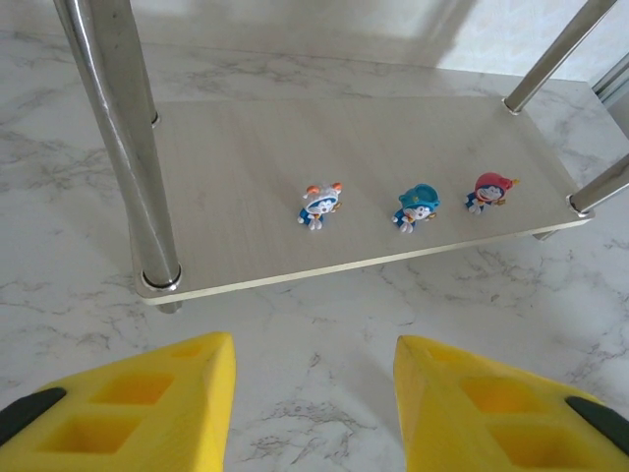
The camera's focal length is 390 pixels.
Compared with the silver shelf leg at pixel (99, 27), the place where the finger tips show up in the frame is lower.
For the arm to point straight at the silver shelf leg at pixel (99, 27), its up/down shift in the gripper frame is 7.1 centimeters up.
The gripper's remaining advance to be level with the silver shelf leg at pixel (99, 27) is 6.1 centimeters.
